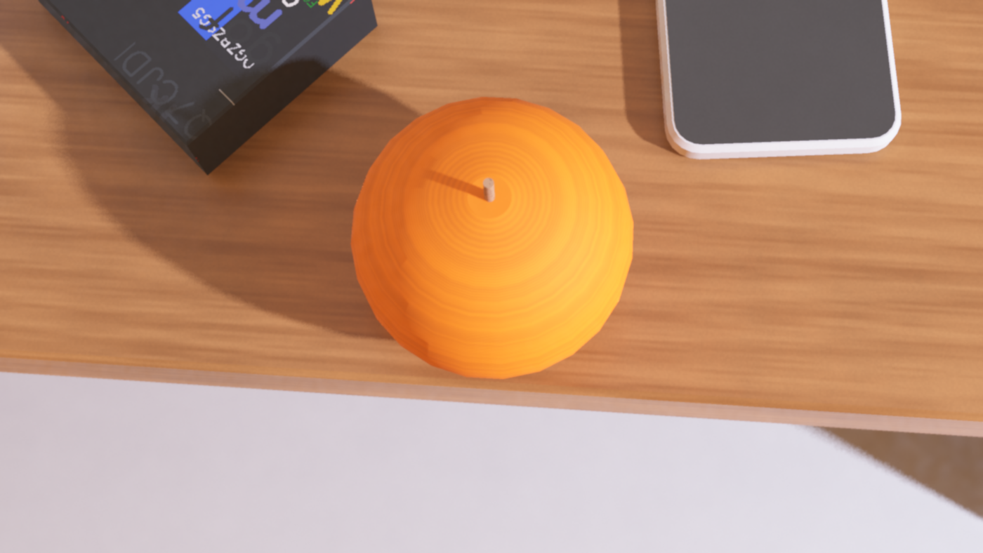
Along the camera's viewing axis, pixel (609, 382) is 36 cm out.
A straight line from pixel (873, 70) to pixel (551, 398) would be 13 cm long.
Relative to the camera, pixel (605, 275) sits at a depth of 32 cm.
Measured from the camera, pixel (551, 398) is 37 cm away.
